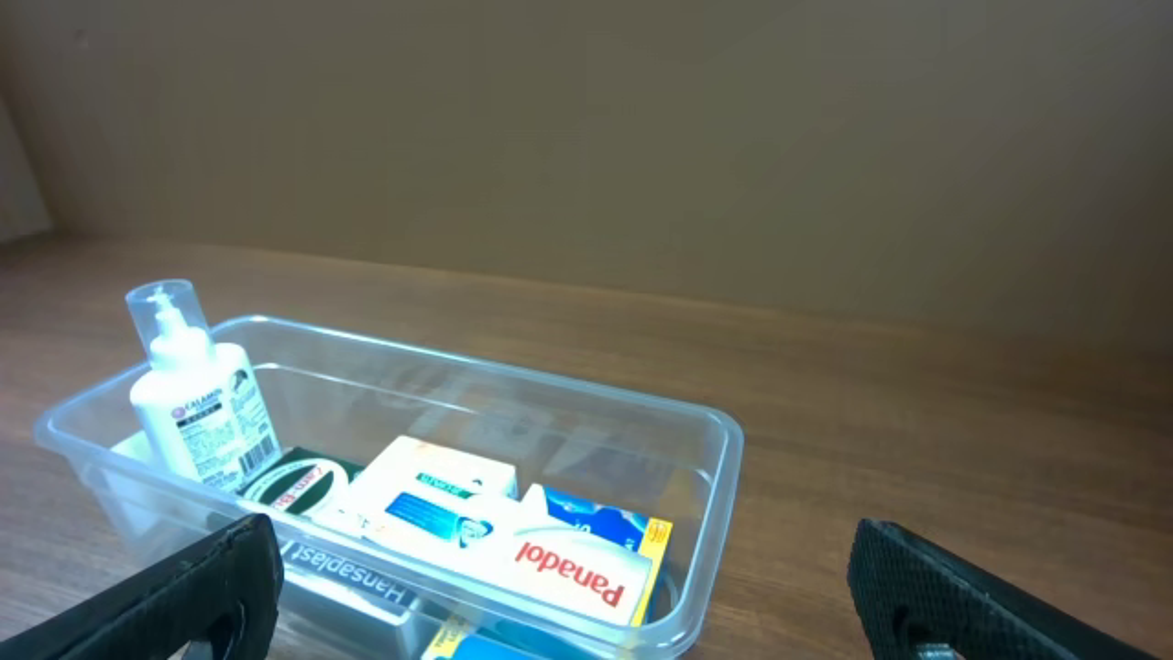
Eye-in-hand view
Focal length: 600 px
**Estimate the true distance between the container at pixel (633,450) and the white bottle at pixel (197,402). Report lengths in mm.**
229mm

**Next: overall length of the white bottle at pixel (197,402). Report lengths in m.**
0.119m

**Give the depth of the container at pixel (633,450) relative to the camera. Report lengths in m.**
0.313m

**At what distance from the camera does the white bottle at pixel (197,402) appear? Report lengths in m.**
0.308m

